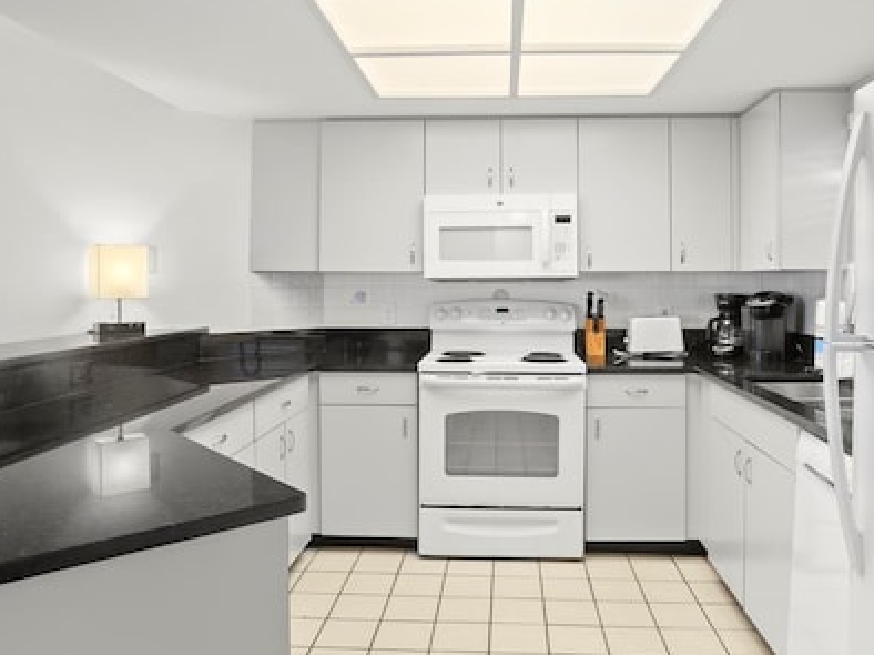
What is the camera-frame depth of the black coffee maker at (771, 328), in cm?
358.6
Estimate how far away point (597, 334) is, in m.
3.744
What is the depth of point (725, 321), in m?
3.766
